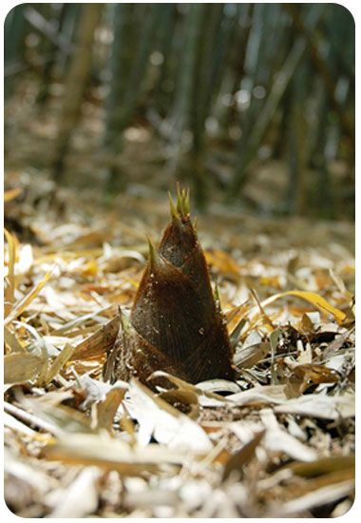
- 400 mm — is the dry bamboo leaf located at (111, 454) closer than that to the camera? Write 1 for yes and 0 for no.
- 0
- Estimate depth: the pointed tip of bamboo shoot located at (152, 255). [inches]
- 29.5 in, roughly.
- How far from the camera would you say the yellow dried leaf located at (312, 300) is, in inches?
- 34.9 in.
